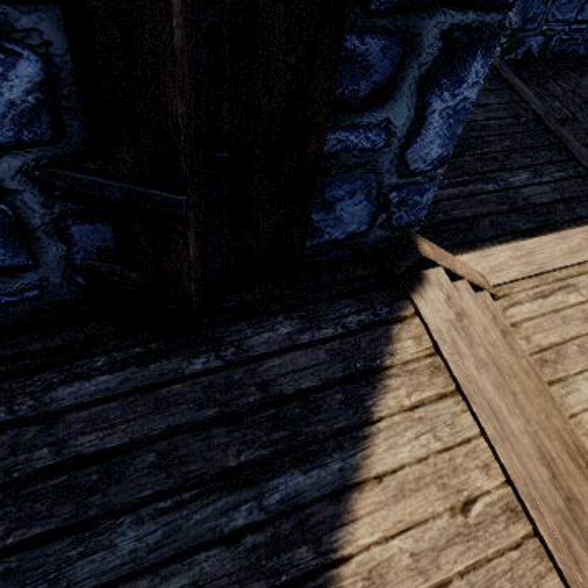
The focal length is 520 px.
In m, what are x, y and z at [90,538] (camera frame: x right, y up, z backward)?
(-0.70, -0.86, -2.09)

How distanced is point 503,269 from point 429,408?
65.5 inches

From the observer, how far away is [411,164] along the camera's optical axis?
2440mm

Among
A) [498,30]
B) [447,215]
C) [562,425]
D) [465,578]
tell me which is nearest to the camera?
[498,30]

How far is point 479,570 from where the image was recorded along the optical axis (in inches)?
82.3

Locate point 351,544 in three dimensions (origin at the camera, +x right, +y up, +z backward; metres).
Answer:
(0.25, -0.97, -2.12)

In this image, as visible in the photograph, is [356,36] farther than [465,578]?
No

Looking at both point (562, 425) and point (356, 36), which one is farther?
point (562, 425)

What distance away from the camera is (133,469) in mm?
2229

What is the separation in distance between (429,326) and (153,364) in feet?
4.41

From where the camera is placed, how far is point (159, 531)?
211cm

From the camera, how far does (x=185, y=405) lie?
7.84 feet

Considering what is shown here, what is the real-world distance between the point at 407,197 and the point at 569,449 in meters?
1.55

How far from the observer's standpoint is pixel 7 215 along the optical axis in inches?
78.9

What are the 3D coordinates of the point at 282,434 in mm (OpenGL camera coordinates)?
(-25, -596, -2343)

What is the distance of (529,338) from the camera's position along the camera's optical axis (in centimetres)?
338

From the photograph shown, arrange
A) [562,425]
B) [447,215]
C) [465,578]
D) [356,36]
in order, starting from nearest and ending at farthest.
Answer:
[356,36]
[465,578]
[562,425]
[447,215]

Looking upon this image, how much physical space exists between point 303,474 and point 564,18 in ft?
34.2

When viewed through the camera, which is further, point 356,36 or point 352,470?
point 352,470

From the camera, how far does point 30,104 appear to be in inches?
66.1

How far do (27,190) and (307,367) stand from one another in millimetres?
1341

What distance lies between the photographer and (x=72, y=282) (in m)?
2.40

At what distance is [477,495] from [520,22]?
9.44 metres
